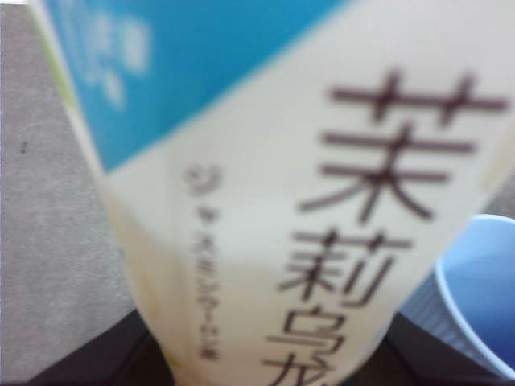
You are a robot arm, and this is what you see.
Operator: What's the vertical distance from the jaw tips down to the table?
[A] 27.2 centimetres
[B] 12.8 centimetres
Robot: [B]
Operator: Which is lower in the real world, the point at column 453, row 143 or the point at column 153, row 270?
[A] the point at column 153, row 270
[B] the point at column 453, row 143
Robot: [A]
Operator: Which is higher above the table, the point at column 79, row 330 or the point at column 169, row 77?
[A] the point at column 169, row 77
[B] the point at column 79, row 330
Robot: [A]
